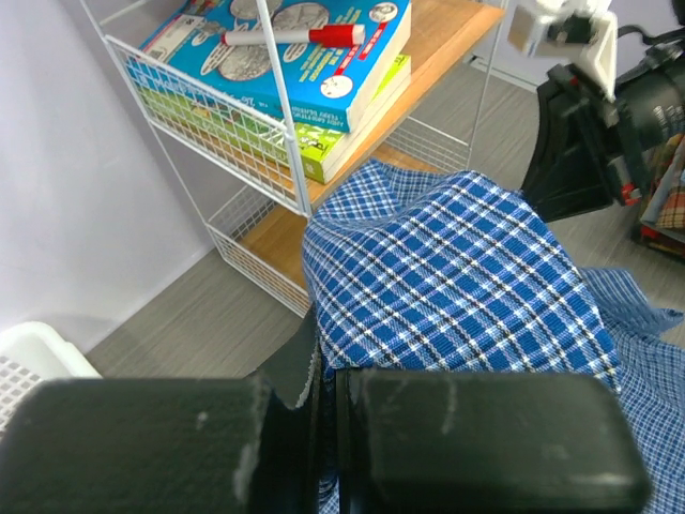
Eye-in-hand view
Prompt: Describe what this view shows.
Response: A dark gripper at the bottom of the view is up against a bunched checked cloth. Behind it is a white wire rack with wooden shelves, holding books and a marker on its upper shelf. Another dark mechanical device is at the right, and part of a white plastic basket is at the lower left.

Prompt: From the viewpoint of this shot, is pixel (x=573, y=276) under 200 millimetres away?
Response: Yes

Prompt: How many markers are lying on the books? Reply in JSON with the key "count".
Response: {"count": 1}

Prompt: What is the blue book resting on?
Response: The blue book is resting on a green book.

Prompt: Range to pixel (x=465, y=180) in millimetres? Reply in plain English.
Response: Estimated at 103 millimetres.

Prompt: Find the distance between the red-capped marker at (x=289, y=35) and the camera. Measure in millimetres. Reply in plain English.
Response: 313 millimetres.

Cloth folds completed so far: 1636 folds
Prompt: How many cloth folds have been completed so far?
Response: 1636 folds

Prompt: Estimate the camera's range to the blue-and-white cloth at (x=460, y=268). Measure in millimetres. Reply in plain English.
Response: That's 90 millimetres.

